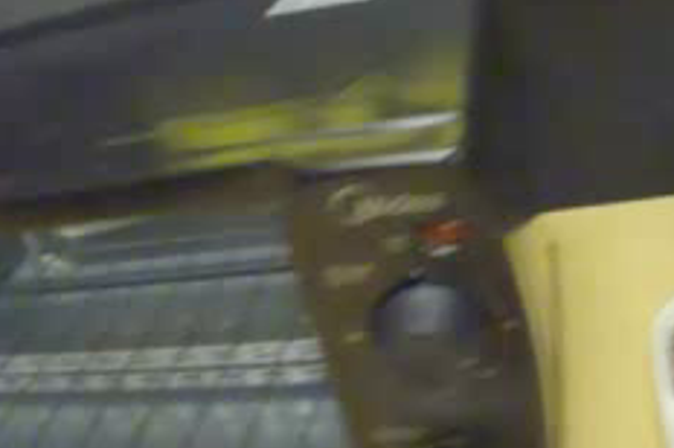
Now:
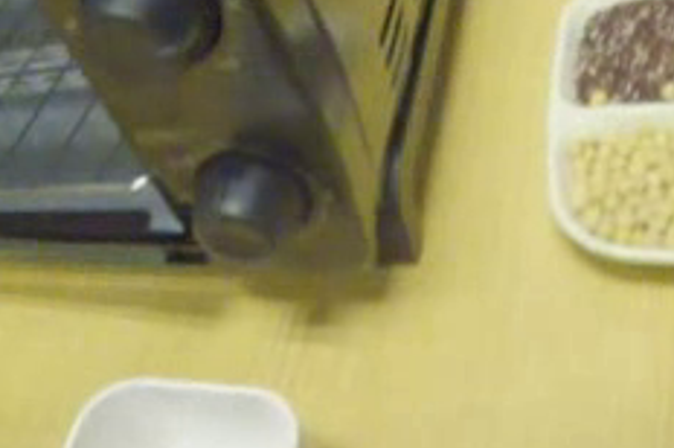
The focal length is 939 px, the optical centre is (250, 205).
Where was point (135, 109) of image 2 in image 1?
[376, 410]
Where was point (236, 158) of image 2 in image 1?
out of view
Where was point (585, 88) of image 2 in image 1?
out of view
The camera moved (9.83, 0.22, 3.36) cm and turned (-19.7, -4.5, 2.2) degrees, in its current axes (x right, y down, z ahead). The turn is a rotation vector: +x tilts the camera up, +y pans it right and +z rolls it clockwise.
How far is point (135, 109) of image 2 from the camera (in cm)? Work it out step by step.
In image 1: (376, 410)
Lens distortion: too large to triangulate
Estimated depth ≈ 26.5 cm
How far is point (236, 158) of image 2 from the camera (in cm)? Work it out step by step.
In image 1: out of view, so can't triangulate
Estimated depth ≈ 26.5 cm
